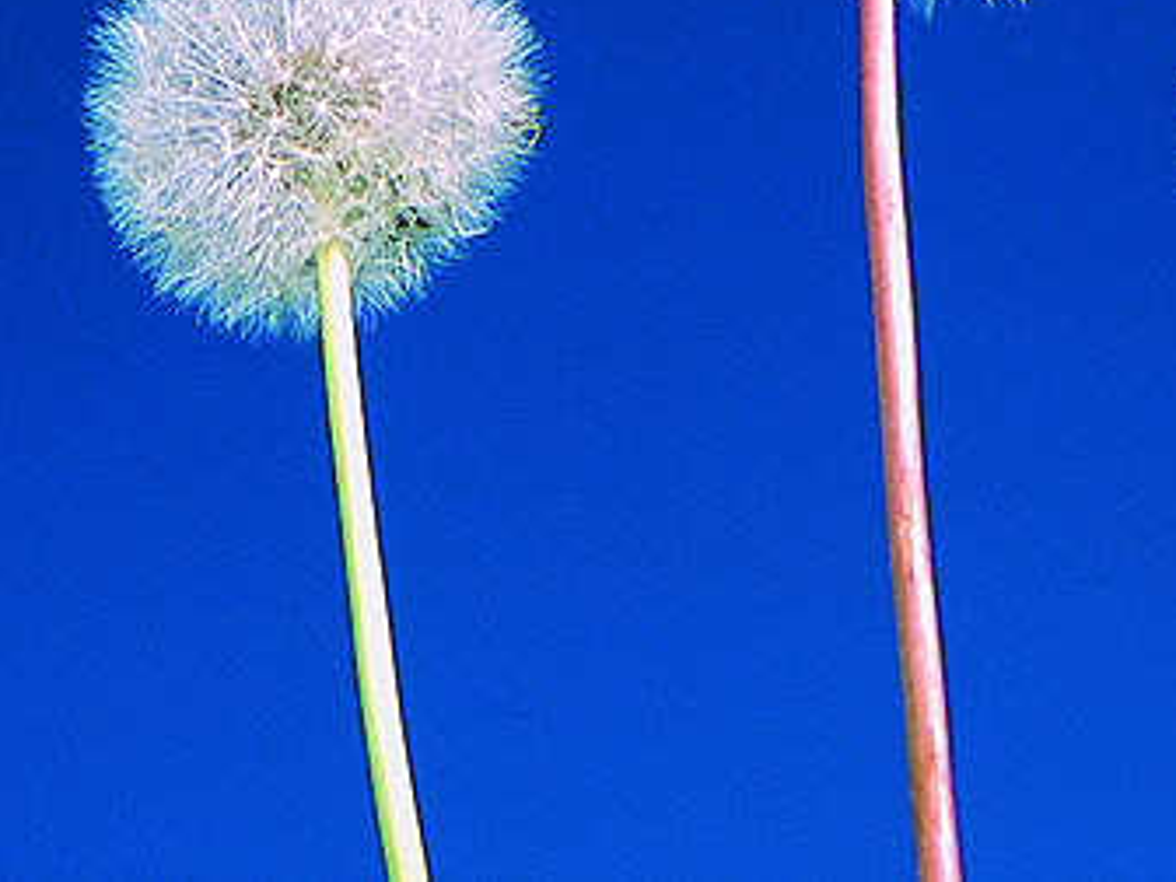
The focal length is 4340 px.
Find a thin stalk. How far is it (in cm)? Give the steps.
Position in the image: (365, 579)
Edges: (330, 243), (400, 880)
Span in the image = √((400 - 330)² + (880 - 243)²) = 641 px
Real span ≈ 6.2 cm
Distance from the camera = focal length × real span / span in the image = 4340 × 6.2 / 641 = 42.0 cm
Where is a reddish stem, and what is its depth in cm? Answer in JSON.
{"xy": [901, 407], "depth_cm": 41.6}
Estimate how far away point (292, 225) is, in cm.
47.5
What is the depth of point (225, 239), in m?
0.48
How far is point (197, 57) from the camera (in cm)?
48.8
